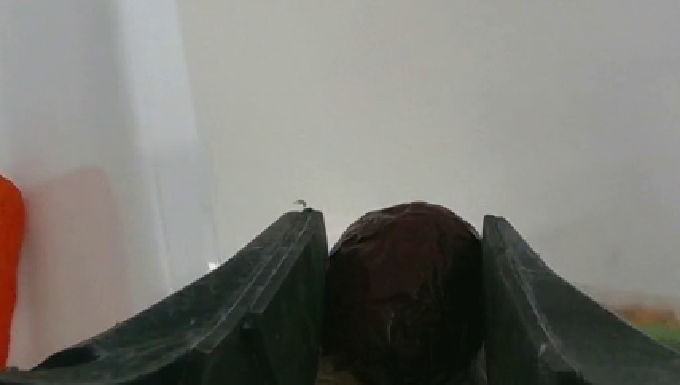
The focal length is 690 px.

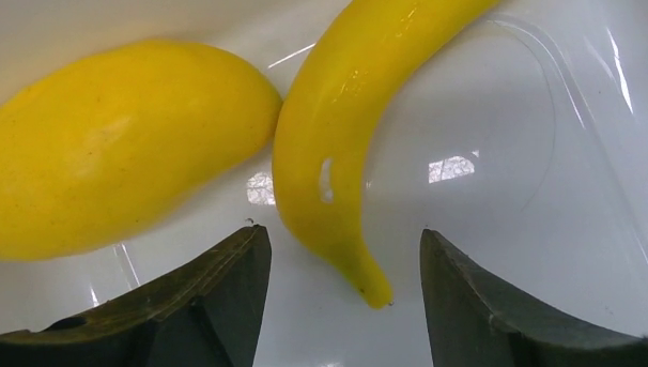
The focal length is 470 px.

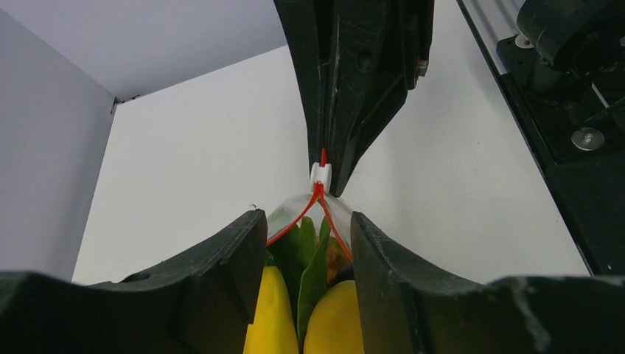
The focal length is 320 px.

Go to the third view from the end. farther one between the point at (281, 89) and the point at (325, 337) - The point at (281, 89)
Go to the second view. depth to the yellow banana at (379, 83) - 0.152 m
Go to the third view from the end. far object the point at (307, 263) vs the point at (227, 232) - The point at (227, 232)
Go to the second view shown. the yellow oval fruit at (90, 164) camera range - 0.142 m
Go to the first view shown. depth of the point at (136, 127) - 0.229 m
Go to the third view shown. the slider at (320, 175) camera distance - 0.172 m
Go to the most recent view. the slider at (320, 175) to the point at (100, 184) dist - 0.590 m
